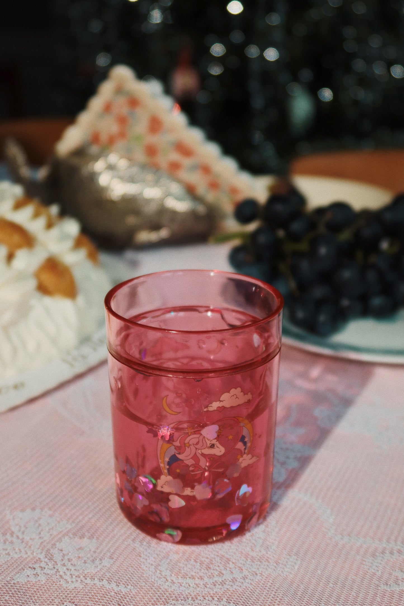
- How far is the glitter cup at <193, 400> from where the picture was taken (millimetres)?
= 281
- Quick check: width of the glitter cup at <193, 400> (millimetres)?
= 65
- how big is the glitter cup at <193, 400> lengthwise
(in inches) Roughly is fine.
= 4
